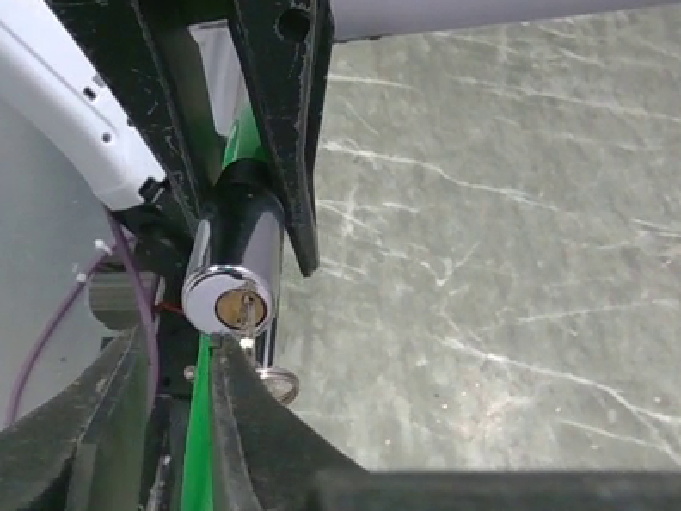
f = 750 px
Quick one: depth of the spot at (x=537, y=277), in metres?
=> 0.555 m
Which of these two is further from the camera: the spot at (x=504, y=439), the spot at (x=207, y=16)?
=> the spot at (x=504, y=439)
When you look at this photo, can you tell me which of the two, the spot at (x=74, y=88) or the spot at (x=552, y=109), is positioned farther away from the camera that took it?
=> the spot at (x=552, y=109)
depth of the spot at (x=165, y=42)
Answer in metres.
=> 0.172 m
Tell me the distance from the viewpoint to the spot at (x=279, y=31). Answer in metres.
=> 0.169 m
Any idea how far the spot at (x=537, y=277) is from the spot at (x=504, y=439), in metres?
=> 0.121 m
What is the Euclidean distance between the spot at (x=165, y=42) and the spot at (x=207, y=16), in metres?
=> 0.018 m
